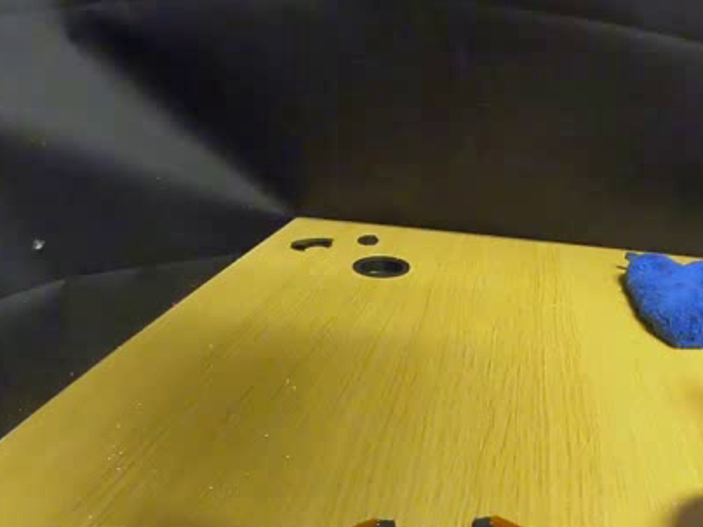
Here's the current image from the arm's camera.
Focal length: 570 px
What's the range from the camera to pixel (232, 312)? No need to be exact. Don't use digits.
forty-six centimetres
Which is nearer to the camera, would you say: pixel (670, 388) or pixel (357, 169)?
pixel (670, 388)
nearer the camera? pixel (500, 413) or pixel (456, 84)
pixel (500, 413)
